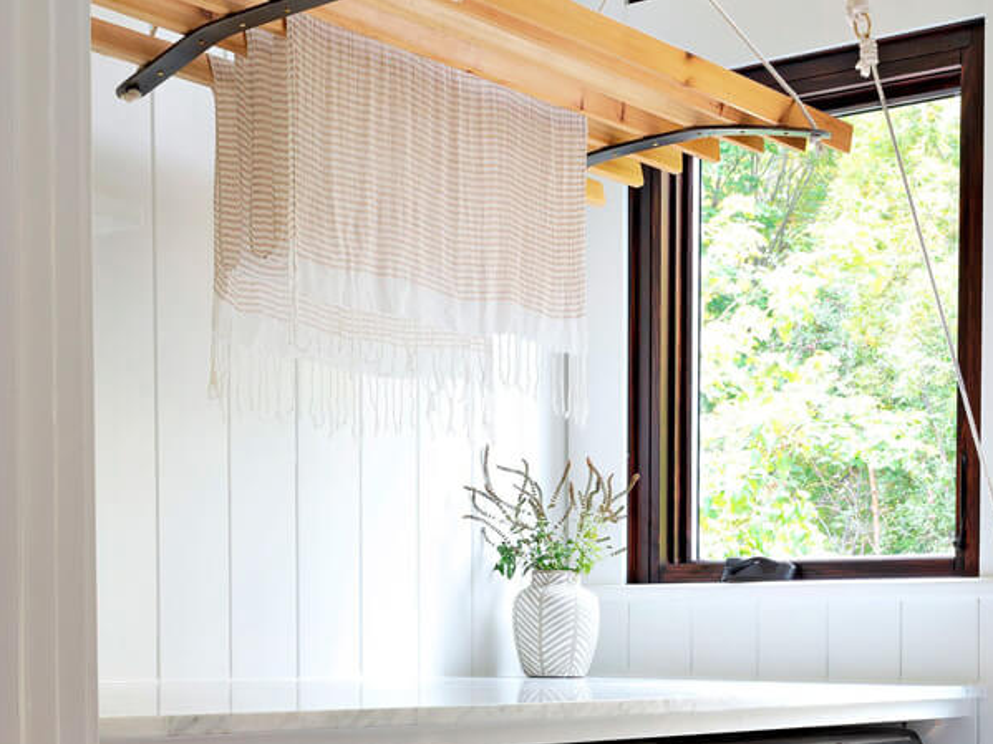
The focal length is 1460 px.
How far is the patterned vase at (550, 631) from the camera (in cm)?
276.0
